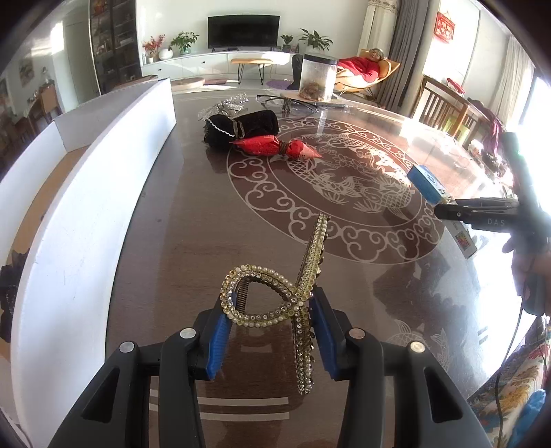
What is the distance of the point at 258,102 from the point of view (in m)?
0.403

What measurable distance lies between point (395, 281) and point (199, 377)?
0.650 ft

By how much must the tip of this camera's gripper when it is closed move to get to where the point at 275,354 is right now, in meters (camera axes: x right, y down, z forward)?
(0.004, 0.054, 0.015)

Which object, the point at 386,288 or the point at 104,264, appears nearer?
the point at 104,264

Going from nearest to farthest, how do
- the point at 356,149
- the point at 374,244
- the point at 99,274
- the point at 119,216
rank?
the point at 99,274, the point at 119,216, the point at 374,244, the point at 356,149

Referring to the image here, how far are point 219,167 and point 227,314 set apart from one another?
0.213 metres

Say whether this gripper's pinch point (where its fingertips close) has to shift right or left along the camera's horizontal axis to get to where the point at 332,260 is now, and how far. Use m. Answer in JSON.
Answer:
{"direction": "right", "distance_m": 0.059}

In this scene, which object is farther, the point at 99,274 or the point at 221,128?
the point at 221,128

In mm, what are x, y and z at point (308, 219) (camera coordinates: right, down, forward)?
(40, -20, 220)

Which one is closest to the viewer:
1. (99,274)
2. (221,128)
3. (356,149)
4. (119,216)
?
(99,274)

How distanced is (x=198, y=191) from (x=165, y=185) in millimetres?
48

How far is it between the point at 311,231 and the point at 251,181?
0.095m

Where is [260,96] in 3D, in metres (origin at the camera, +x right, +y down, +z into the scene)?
(-0.021, -0.298, 0.372)

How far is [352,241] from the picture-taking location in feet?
0.685

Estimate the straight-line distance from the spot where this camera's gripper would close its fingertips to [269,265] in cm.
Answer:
5.7

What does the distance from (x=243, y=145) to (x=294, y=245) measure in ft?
0.483

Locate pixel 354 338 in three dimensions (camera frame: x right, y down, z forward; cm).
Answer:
(3.2, 3.8, 7.0)

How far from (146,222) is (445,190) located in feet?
1.249

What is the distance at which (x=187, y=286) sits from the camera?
0.556 ft

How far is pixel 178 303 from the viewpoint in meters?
0.160

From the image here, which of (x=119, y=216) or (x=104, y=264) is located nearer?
(x=104, y=264)

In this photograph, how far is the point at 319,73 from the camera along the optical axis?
364 millimetres

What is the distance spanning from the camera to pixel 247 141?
0.816 feet

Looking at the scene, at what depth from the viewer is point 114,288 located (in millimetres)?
158

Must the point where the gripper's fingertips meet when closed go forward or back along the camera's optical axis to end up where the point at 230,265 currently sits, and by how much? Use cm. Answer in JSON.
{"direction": "forward", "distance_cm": 5.4}

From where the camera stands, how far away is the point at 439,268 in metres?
0.197

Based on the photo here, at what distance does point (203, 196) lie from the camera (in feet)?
0.746
